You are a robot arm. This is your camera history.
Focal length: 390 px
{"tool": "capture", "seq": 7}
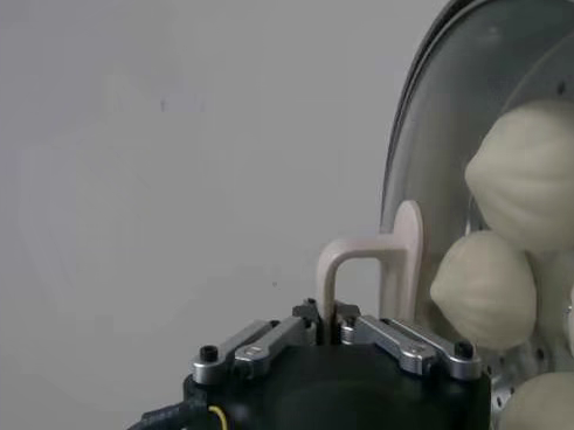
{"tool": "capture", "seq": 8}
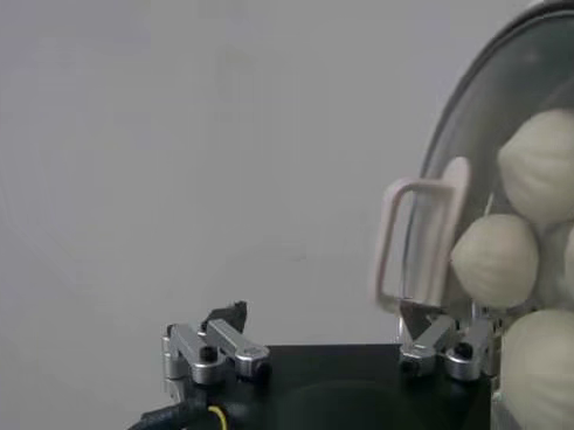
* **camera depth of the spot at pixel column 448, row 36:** 0.531 m
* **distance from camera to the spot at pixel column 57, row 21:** 0.561 m
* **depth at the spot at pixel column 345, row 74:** 0.538 m
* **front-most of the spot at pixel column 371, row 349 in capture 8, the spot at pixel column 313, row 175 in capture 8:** the spot at pixel column 371, row 349 in capture 8
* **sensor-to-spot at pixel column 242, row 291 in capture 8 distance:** 0.559 m
